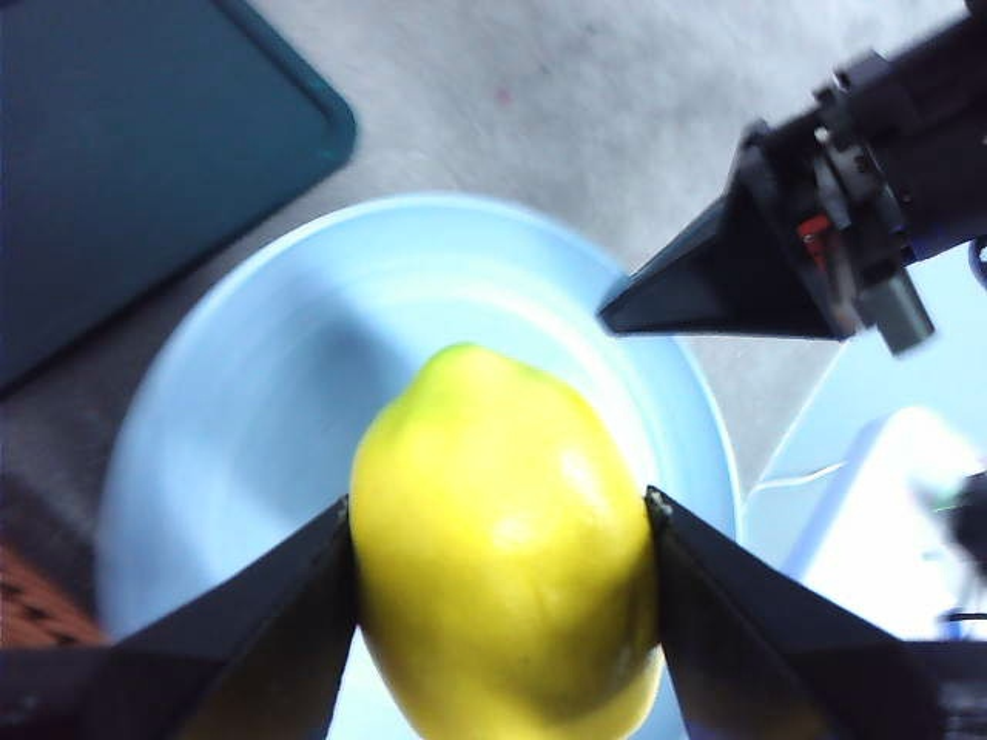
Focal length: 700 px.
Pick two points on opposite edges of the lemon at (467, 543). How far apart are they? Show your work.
Real span: about 4.8 cm
Edge pixels: (354, 548), (649, 537)
Apparent span = sqrt((649 - 354)^2 + (548 - 537)^2) = 295 px
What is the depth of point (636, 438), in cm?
34.4
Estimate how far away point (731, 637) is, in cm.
9.1
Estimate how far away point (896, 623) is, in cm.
37.1
